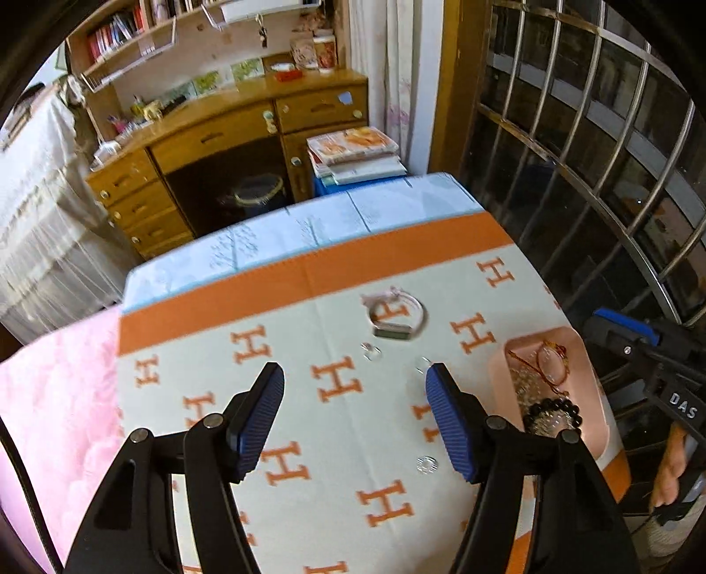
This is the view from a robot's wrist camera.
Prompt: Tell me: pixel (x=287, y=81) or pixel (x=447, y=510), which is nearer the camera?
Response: pixel (x=447, y=510)

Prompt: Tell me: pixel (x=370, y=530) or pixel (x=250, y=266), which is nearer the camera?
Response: pixel (x=370, y=530)

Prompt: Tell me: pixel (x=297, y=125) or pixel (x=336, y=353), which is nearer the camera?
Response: pixel (x=336, y=353)

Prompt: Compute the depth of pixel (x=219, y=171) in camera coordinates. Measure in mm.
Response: 1011 mm

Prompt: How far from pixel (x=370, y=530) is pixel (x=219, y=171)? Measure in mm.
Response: 1296 mm

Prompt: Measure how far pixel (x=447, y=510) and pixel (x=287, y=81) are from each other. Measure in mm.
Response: 1276 mm

